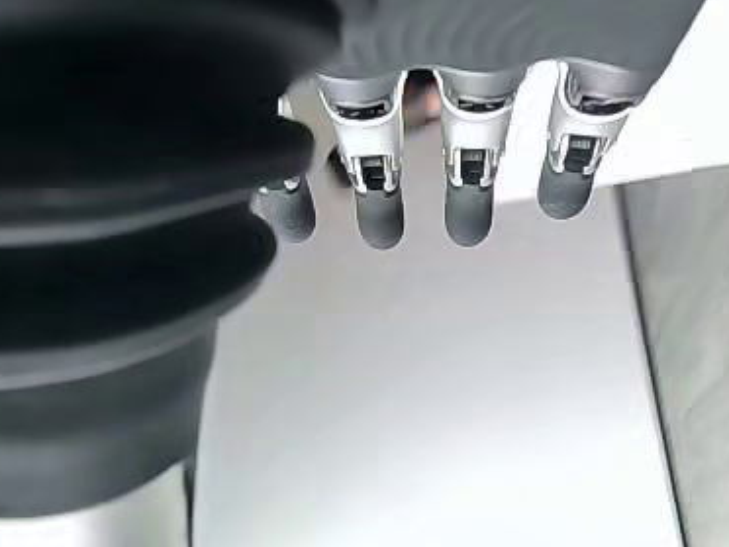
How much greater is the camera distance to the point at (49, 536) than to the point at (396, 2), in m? 0.038 meters
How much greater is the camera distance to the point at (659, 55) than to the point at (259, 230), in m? 0.029 meters
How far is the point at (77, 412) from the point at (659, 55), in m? 0.099 meters
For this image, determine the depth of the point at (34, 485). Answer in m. 0.070 meters
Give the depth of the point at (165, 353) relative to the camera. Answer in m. 0.065 meters
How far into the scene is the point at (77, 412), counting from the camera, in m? 0.067 meters
